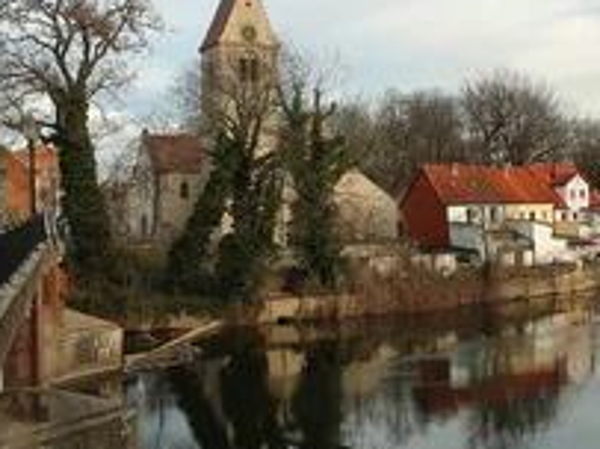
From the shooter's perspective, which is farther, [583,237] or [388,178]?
[388,178]

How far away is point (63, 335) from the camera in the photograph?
2749 cm

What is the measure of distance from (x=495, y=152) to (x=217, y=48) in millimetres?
28535

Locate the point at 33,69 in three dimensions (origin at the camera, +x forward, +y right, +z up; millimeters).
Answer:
(32604, -8073, 4813)

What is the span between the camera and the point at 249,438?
20.8 m

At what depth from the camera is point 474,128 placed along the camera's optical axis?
75.3 meters

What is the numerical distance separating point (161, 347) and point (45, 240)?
27.5 ft

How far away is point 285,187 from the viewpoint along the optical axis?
40.3m

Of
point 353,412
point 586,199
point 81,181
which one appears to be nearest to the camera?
point 353,412

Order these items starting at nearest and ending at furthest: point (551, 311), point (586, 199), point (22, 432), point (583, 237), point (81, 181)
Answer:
point (22, 432)
point (81, 181)
point (551, 311)
point (583, 237)
point (586, 199)

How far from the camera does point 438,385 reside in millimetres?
25389

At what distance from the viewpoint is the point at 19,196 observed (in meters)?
79.3

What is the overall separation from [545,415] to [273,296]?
55.2 ft

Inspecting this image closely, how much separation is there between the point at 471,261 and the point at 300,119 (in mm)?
11261

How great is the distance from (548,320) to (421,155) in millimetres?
38602

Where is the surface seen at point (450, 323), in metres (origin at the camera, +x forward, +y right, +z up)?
(36.43, 5.51, -3.60)

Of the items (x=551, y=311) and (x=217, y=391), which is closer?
(x=217, y=391)

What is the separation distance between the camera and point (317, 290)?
37.6 m

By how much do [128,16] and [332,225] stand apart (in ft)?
34.9

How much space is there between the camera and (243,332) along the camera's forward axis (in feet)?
115

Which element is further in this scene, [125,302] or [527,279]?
[527,279]

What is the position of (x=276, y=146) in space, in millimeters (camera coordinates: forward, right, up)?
(39480, -828, 3035)

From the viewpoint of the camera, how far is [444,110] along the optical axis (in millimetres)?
75708
